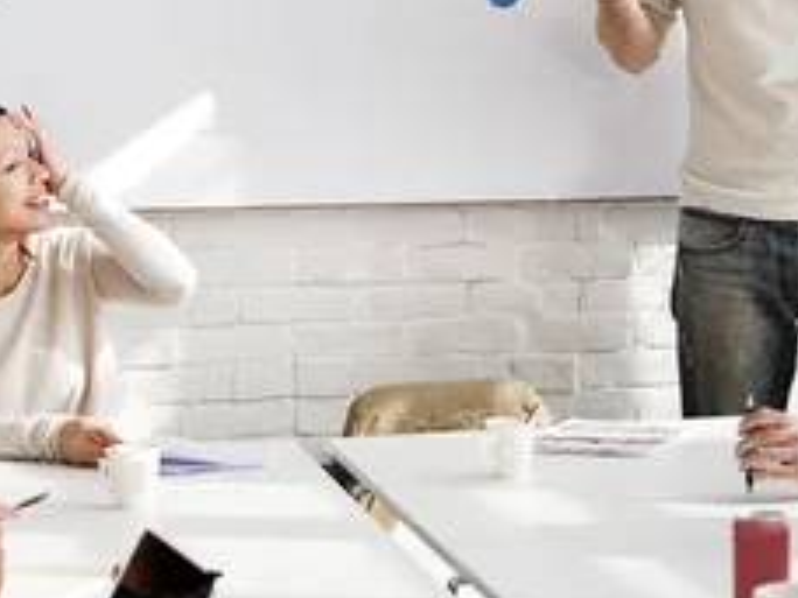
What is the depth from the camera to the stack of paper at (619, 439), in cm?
396.0
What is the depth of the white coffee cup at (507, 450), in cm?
371.1
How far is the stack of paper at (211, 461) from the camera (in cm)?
381.8
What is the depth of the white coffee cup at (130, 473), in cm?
350.2
